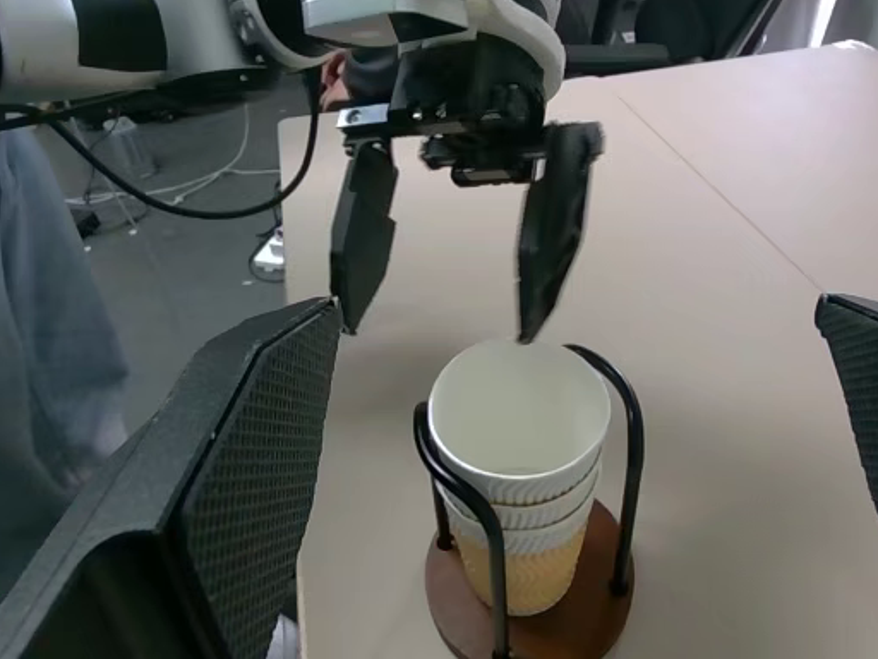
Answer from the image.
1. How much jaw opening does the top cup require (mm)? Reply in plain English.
The breadth of the top cup is about 67 mm.
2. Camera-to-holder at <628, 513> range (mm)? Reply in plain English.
The holder at <628, 513> sits 278 mm from the camera.
